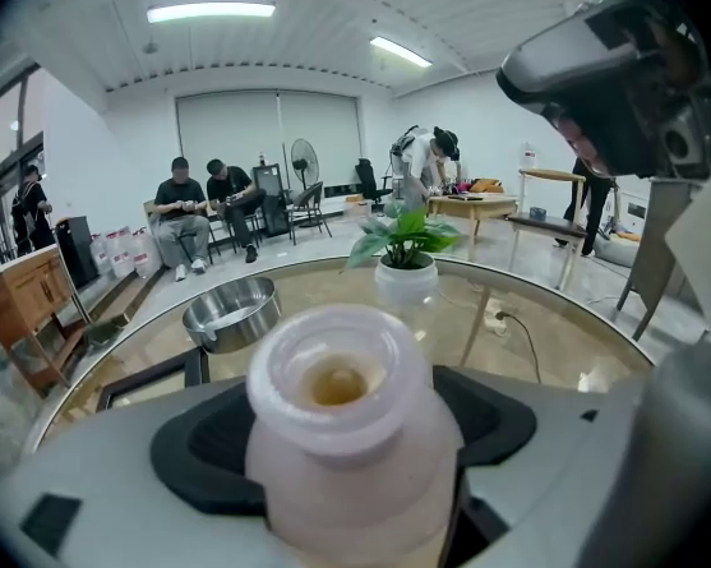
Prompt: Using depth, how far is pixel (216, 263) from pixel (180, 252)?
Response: 54.8 centimeters

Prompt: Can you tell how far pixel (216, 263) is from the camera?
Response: 186.2 centimeters

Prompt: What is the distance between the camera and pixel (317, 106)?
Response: 281.4 centimeters

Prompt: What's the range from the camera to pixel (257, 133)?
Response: 251.5 centimeters

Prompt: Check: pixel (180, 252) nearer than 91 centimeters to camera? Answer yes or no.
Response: no

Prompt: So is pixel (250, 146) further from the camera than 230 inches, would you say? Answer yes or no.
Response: no

